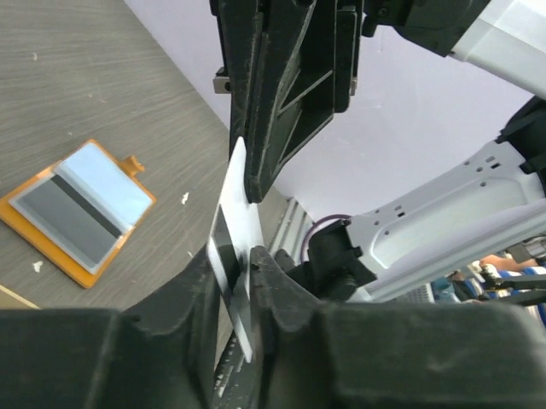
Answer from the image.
Point column 374, row 67 appears at a camera distance of 67.6cm.
Measured point to point, point column 479, row 189 and point column 229, row 351 are 31.8cm apart.
As far as I can tell, point column 479, row 189 is 40.3cm from the camera.
Point column 26, row 122 has a depth from the camera of 34.8cm.
